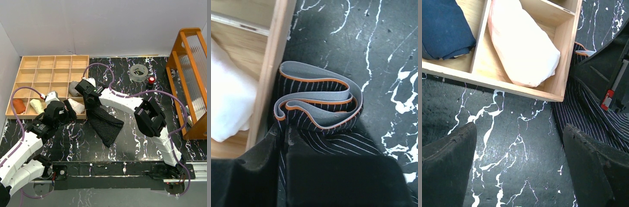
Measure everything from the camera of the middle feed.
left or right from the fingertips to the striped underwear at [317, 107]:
Right
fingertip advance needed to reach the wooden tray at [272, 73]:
1.6 centimeters
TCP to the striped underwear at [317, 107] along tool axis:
0.8 centimeters
